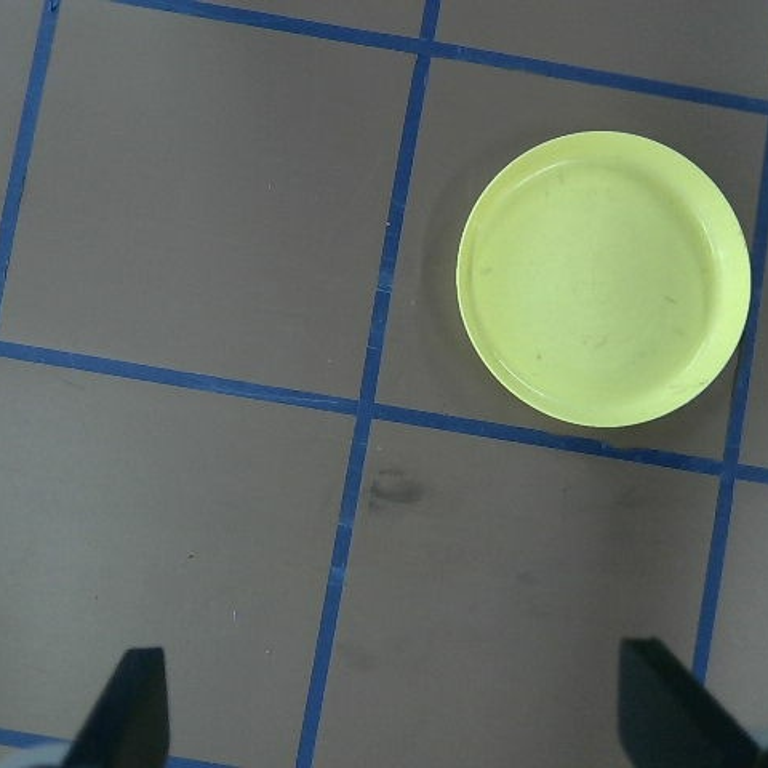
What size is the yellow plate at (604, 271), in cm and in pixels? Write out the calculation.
Actual size ~ 18.4 cm
Opposite edges: (499, 174), (708, 383)
Size in pixels = sqrt((708 - 499)**2 + (383 - 174)**2) = 296 px
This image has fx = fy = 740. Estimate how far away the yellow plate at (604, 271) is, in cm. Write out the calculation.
Distance from the camera = focal length * actual size / size in pixels = 740 * 18.4 / 296 = 46.0 cm
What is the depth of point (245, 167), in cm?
47.4
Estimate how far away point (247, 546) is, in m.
0.47
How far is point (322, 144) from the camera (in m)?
0.48
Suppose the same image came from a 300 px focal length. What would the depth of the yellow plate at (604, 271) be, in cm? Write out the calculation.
Distance from the camera = focal length * actual size / size in pixels = 300 * 18.4 / 296 = 18.6 cm
